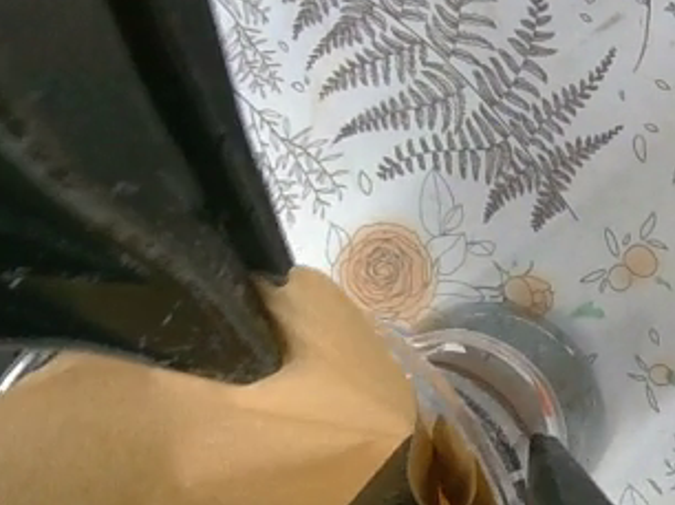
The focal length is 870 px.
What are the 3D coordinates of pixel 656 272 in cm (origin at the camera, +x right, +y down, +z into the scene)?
(11.7, 0.7, 30.5)

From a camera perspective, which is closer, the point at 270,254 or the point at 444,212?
the point at 270,254

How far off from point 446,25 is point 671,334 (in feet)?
0.470

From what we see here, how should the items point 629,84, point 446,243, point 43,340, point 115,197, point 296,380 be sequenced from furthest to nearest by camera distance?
point 446,243, point 629,84, point 296,380, point 43,340, point 115,197

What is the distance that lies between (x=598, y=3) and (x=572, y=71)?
2.6cm

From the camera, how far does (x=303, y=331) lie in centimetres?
13.9

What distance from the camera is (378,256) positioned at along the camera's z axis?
1.125 feet

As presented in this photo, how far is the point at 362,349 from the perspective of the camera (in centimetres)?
13.8

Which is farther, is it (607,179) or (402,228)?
(402,228)

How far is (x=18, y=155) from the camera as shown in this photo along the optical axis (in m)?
0.073

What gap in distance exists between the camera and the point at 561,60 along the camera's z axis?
0.318 m

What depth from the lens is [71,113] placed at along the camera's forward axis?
79mm

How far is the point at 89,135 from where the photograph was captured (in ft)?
0.270

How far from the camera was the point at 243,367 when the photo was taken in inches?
5.26

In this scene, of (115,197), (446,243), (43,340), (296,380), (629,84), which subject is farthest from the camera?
(446,243)

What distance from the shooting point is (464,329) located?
0.330m

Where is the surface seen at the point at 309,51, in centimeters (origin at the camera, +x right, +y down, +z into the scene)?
(-0.9, -7.7, 35.2)

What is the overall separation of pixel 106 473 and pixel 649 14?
0.248 metres

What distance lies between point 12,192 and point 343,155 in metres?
0.258

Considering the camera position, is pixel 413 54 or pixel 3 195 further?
pixel 413 54

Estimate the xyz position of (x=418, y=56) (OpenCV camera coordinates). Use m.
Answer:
(0.031, -0.074, 0.337)

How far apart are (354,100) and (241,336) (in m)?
0.233

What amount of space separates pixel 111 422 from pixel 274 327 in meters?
0.037
